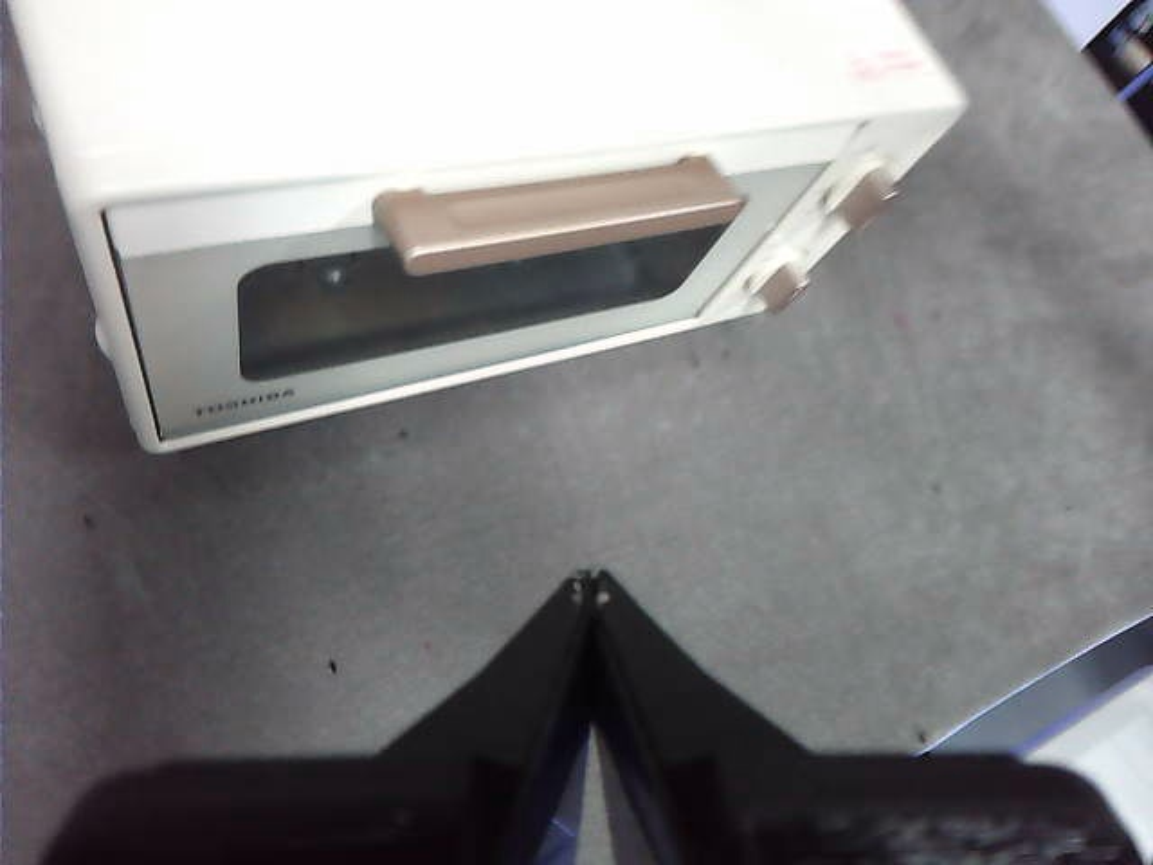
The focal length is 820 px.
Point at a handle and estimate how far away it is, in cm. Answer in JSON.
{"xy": [442, 233], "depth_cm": 25.7}
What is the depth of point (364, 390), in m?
0.395
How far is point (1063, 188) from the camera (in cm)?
75.2
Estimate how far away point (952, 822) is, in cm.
5.2
